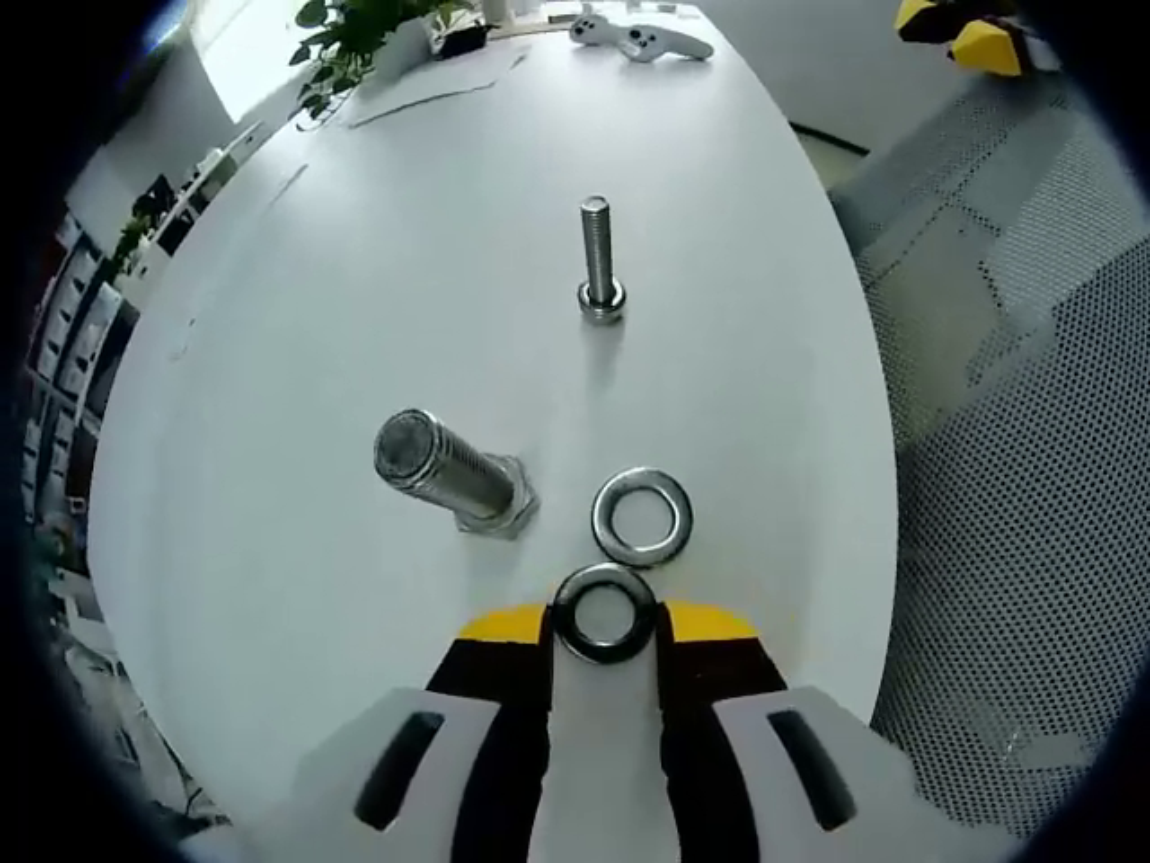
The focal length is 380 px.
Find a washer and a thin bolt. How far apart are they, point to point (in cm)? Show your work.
Washer: pixel (640, 477), depth: about 13.9 cm
Thin bolt: pixel (597, 211), depth: about 10.4 cm
Gap in the image plane: about 8.7 cm
Depth gap = 13.9 - 10.4 = 3.5 cm
Straight-line distance = sqrt(gap in the image plane^2 + depth gap^2) = sqrt(8.7^2 + 3.5^2) = 9.4 cm
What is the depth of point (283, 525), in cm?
14.0
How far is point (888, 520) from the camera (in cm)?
12.7
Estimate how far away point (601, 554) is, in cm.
13.2
